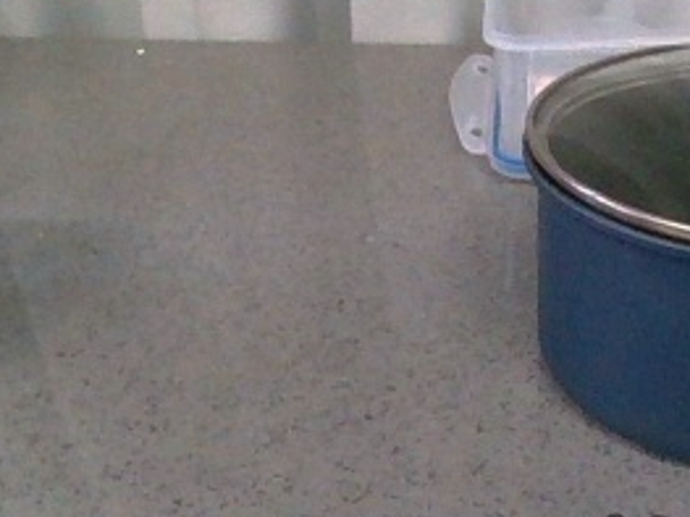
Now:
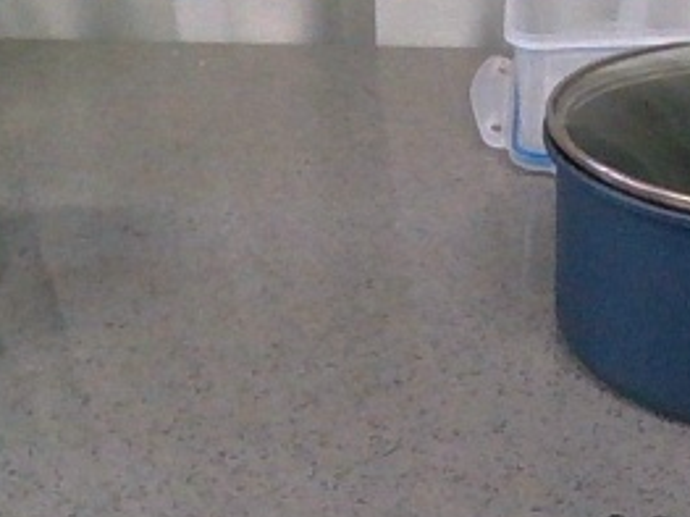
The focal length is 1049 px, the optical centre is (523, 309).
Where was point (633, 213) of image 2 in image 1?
[620, 240]
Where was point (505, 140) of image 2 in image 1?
[485, 145]
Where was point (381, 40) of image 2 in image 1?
[357, 36]
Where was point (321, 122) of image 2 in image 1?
[292, 126]
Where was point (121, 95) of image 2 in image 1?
[84, 98]
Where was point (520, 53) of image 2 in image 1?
[501, 54]
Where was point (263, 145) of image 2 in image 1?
[231, 152]
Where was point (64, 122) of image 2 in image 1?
[22, 127]
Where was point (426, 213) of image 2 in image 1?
[401, 226]
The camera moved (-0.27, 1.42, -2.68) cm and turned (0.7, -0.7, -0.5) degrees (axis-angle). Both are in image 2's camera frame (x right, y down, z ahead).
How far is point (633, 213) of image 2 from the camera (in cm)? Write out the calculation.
Match in image 1: (620, 240)
Lens distortion: small
With the camera's turn undone = (620, 240) rotated by (-0.7, 0.7, 0.5) degrees = (633, 254)
Shift in y = 254 - 213 = 41 px
Pixels from centre = 254 - 309 = -55 px
Depth = (focal length * move down - pixels from centre * move ahead) / shift = (1049 * 1.42 - (-55) * (-2.68)) / 41 = (1489.58 - 147.4) / 41 = 1342.18 / 41 = 32.7 cm
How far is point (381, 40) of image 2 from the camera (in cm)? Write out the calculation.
Match in image 1: (357, 36)
Lens distortion: small
With the camera's turn undone = (357, 36) rotated by (-0.7, 0.7, 0.5) degrees = (373, 49)
Shift in y = 49 - 40 = 9 px, too small to triangulate
Depth by eye ≈ 74.1 cm
